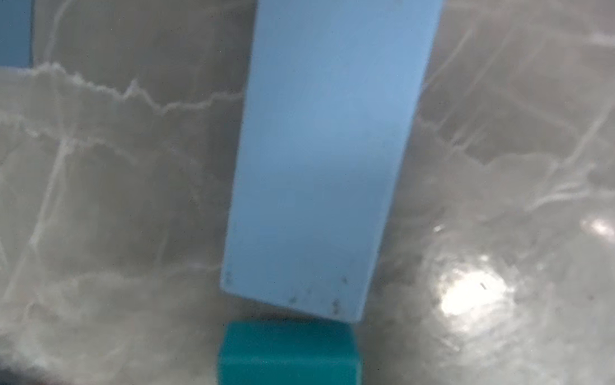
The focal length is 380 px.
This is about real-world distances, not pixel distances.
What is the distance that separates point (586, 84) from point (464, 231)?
0.03m

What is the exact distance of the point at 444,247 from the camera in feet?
0.28

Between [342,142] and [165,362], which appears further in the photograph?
[165,362]

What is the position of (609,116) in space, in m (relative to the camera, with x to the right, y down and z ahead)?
(0.056, -0.013, 0.079)

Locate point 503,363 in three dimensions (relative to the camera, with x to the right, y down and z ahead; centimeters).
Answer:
(4.5, 3.7, 9.1)

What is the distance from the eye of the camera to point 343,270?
71mm

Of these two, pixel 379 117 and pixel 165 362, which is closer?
pixel 379 117

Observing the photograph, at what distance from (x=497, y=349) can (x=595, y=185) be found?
0.04m

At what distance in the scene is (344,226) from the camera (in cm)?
7.0

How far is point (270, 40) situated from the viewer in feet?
0.21

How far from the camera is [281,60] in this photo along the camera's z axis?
0.06 meters

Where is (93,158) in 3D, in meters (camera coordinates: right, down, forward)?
(-0.049, -0.007, 0.082)

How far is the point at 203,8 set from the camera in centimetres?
7.5

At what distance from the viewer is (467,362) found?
91mm

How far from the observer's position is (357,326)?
0.09 m

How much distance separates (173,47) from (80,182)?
0.04 meters

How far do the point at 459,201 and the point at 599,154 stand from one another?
26mm

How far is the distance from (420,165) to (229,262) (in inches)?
1.70

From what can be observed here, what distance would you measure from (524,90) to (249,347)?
72 mm

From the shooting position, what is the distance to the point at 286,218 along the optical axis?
0.07 meters
